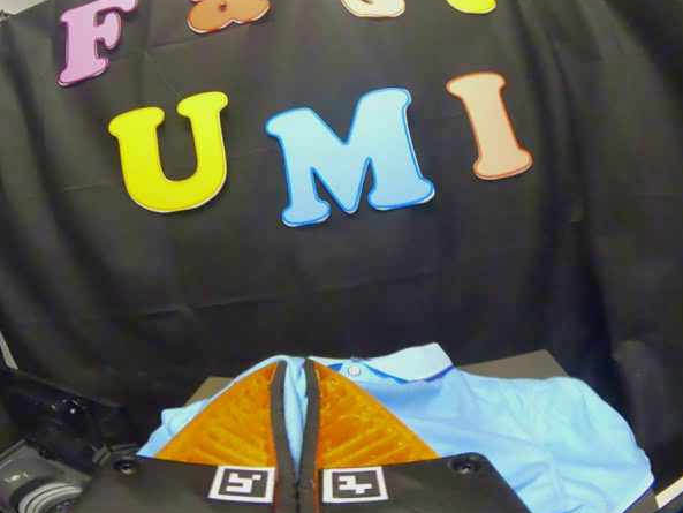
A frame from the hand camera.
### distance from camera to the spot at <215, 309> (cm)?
About 86 cm

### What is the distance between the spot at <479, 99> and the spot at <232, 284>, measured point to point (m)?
About 0.77 m

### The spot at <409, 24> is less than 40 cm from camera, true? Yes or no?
No

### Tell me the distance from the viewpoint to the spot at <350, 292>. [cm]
About 87 cm

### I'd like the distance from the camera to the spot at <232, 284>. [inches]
About 34 in

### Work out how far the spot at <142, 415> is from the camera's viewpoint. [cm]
About 85 cm

